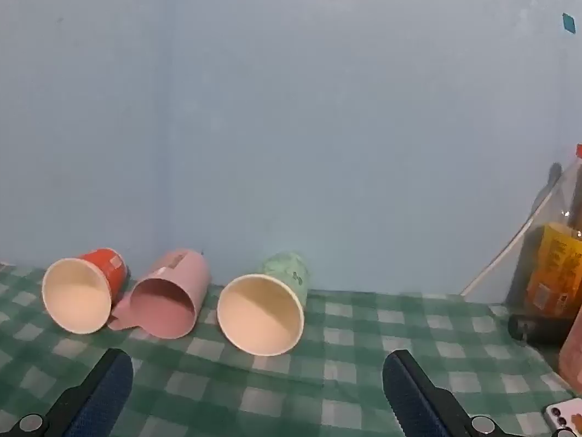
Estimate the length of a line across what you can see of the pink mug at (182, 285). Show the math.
True size ≈ 10.6 cm
Edge pixels: (142, 329), (205, 261)
Apparent size = sqrt((205 - 142)^2 + (329 - 261)^2) = 93 px
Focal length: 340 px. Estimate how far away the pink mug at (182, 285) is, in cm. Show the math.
Distance = focal length * true size / apparent size = 340 * 10.6 / 93 = 38.8 cm
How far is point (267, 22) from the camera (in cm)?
31.8
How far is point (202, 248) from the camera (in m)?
0.441
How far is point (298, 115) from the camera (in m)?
0.363
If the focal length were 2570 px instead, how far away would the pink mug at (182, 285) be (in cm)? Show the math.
Distance = focal length * true size / apparent size = 2570 * 10.6 / 93 = 292.9 cm
